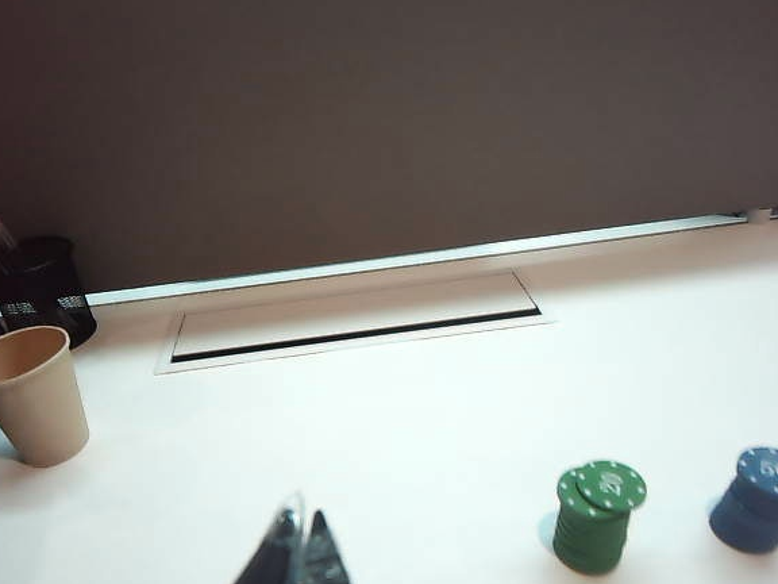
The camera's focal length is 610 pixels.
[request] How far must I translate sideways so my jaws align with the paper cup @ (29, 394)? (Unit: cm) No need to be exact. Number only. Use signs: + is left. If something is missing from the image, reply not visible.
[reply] 24
